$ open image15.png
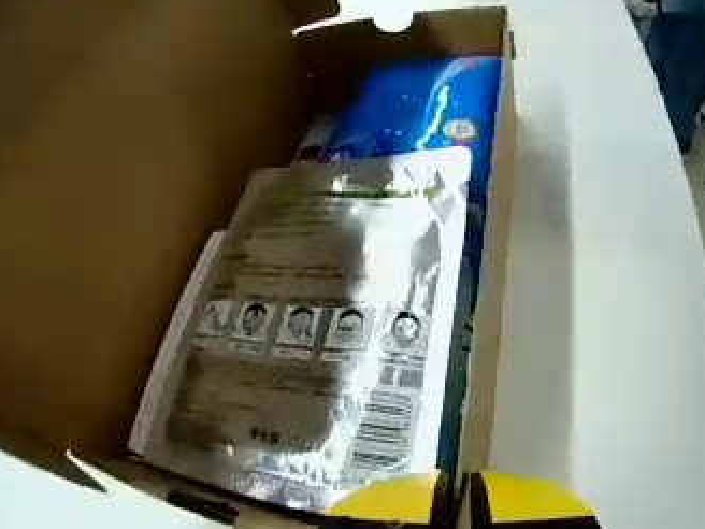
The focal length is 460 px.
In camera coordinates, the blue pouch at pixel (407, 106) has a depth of 25.0 centimeters.
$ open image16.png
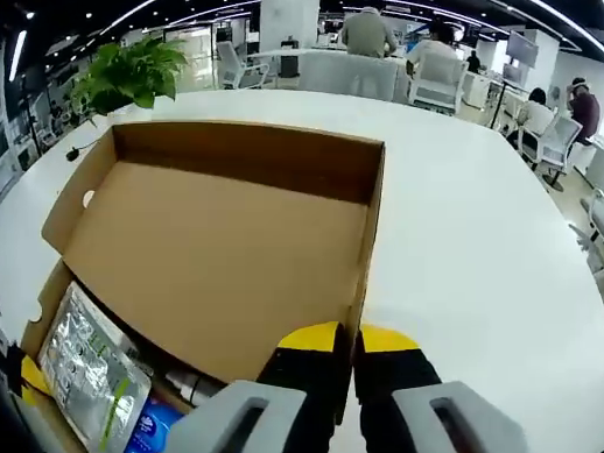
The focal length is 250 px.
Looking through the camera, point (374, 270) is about 27.1 centimeters away.
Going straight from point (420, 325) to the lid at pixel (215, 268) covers 20.1 centimeters.
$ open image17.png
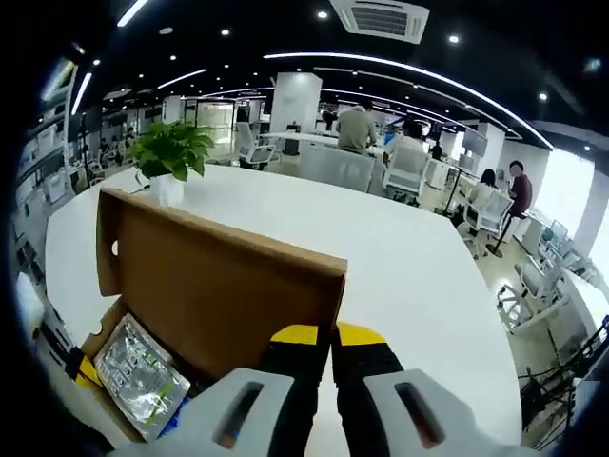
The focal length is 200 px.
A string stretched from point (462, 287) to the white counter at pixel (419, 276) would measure 15.1 centimeters.
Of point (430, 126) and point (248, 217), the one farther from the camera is point (430, 126).
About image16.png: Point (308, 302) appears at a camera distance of 13.6 centimeters.
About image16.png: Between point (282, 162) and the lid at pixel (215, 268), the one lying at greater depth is point (282, 162).
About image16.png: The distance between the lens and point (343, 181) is 17.2 centimeters.
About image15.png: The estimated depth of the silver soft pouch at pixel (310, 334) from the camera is 17.9 centimeters.
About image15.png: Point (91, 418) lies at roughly 16.3 centimeters from the camera.
